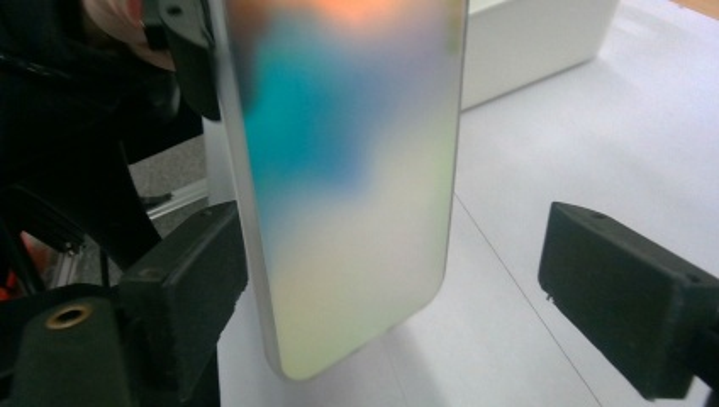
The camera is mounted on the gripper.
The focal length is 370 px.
Prompt: Looking at this photo, what's the depth of the case at 346,189?
1. 11 centimeters
2. 7 centimeters
3. 17 centimeters
4. 26 centimeters
Response: 1. 11 centimeters

Prompt: Looking at this photo, what's the depth of the spot at 222,194?
1. 35 centimeters
2. 75 centimeters
Response: 1. 35 centimeters

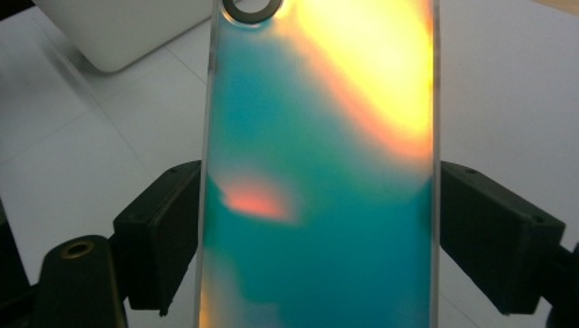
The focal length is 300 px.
Prompt: Looking at this photo, what's the depth of the phone case at 320,178?
1. 12 centimeters
2. 23 centimeters
3. 16 centimeters
4. 8 centimeters
Response: 4. 8 centimeters

Prompt: Looking at this photo, what's the depth of the spot at 280,92?
1. 8 centimeters
2. 16 centimeters
Response: 1. 8 centimeters

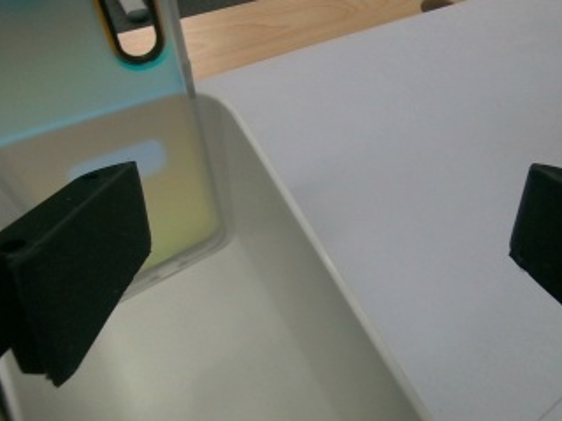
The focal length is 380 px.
Prompt: Looking at this photo, what's the depth of the shiny phone case at 99,141?
1. 15 centimeters
2. 33 centimeters
Response: 1. 15 centimeters

Prompt: Looking at this photo, what's the depth of the spot at 483,20?
1. 21 centimeters
2. 36 centimeters
Response: 2. 36 centimeters

